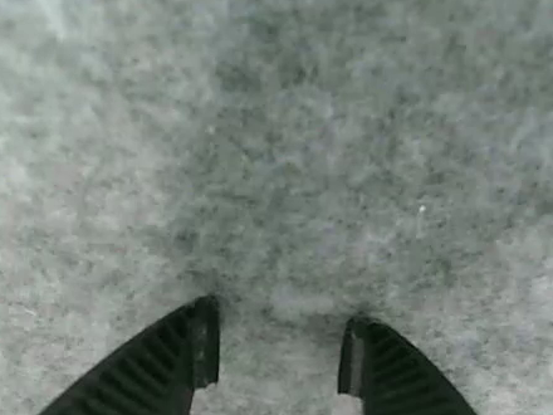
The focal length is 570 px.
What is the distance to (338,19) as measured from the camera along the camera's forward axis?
0.100 metres

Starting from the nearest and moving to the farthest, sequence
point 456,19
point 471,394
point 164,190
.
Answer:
1. point 456,19
2. point 164,190
3. point 471,394

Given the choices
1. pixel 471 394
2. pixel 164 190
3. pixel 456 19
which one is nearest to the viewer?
pixel 456 19

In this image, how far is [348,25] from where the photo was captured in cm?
10.1

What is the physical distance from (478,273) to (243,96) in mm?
65

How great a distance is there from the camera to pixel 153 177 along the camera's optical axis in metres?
0.121

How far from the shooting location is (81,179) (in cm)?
12.2

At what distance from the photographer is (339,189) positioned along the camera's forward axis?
0.390 feet

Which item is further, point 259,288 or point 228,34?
point 259,288

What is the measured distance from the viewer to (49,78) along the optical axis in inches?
4.32

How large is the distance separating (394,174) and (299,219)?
0.072 ft

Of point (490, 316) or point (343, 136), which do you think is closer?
point (343, 136)

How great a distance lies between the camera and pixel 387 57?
10.3 cm

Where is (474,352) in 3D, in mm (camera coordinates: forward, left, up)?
(141, -48, -35)

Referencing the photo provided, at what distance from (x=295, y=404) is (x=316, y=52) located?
3.86 inches

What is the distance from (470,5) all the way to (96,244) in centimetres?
9.2

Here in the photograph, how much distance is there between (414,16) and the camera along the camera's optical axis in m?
0.099

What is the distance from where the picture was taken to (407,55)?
0.103 m

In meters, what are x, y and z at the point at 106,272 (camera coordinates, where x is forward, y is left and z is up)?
(0.136, 0.041, -0.016)

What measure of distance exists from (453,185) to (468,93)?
19mm

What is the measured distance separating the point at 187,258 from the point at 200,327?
0.067 feet

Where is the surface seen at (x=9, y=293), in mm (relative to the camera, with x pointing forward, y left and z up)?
(142, 68, -22)
